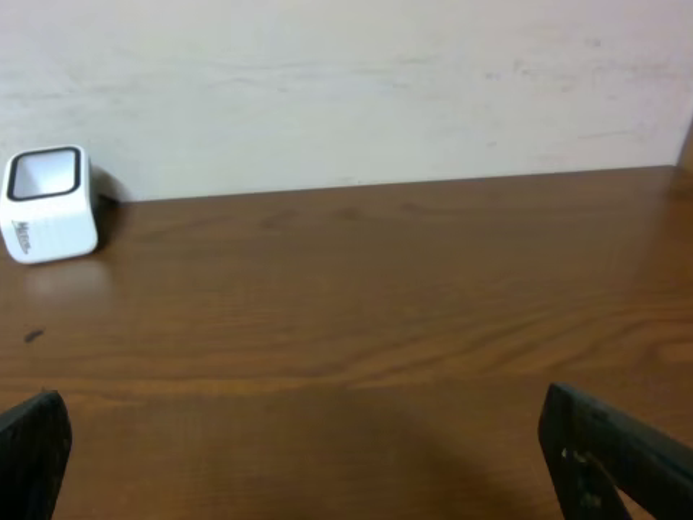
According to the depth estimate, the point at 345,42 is fifty-two centimetres from the camera.
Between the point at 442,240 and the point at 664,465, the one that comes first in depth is the point at 664,465.
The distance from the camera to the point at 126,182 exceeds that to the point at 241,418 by twenty-seven centimetres.
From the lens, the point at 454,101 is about fifty-eight centimetres away.
